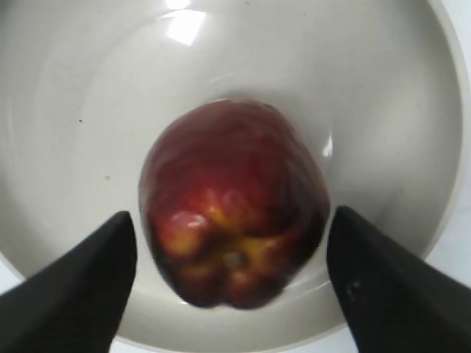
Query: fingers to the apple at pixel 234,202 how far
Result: About 3 cm straight-line.
